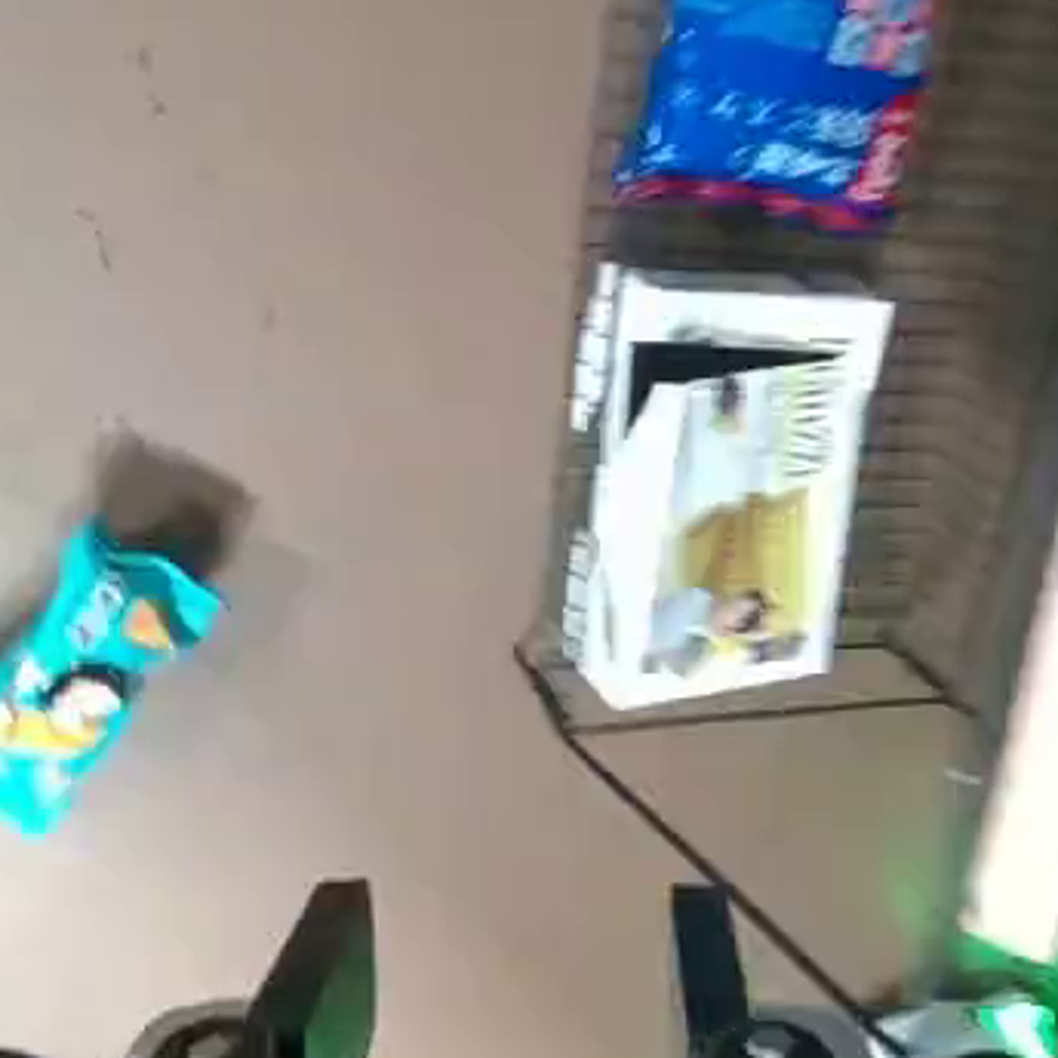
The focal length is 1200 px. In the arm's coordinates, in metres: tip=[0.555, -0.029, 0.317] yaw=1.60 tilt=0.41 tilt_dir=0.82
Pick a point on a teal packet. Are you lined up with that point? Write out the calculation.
Teal packet: at (38, 721)
Where the gripper would land: (313, 356)
Gap right in the image: about -0.106 m
Gap up in the image: about -0.108 m
Image right, in the arm's axes = (cos(yaw), sin(yaw)) = (cos(1.60), sin(1.60)) = (-0.029, 1.000)
Image up, in the arm's axes = (-sin(yaw), cos(yaw)) = (-1.000, -0.029)
Move = gap right * image right + gap up * image up = -0.106 * (-0.029, 1.000) + (-0.108) * (-1.000, -0.029) = (0.111, -0.103) m
Goal = tip + move = (0.555, -0.029) + (0.111, -0.103) = (0.666, -0.132) m
Length of the move = sqrt(0.111^2 + (-0.103)^2) = 0.151 m
Lined up (within 0.02 m)? 0.151 >= 0.02, so no
